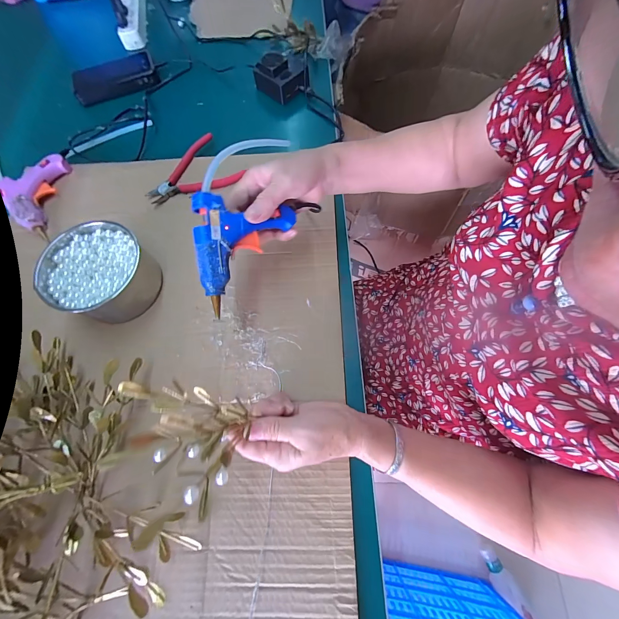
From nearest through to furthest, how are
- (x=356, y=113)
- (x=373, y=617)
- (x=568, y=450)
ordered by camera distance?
(x=568, y=450)
(x=373, y=617)
(x=356, y=113)

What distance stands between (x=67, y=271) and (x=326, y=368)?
0.351m

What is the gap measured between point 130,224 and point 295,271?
0.912 ft

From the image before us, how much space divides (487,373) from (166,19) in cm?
93.5

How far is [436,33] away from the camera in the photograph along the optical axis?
768 millimetres

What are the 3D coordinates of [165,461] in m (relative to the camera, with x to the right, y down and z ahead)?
(-0.121, 0.128, 0.234)

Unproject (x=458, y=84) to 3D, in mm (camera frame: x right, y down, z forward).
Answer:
(467, -705, 873)

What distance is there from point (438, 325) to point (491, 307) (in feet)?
0.366

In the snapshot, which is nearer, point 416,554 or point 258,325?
point 258,325

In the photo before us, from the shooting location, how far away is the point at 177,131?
527mm

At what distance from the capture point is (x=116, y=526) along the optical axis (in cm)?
28.8

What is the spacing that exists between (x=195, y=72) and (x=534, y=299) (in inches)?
28.42

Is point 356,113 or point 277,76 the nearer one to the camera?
point 277,76

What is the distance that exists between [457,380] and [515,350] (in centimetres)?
12.3

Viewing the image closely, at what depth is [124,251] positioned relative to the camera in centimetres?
36.0

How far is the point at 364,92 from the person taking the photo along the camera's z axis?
2.805ft

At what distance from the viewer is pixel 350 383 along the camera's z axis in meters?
0.333

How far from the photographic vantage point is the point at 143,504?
29.7cm

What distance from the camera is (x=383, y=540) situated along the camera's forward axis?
3.074 ft

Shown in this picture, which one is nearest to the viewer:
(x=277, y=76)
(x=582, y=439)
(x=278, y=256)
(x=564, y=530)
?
(x=582, y=439)

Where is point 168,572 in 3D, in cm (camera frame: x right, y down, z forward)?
(-13.8, 25.8, 27.2)

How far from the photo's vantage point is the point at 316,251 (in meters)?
0.394

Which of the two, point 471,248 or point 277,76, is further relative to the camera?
point 277,76
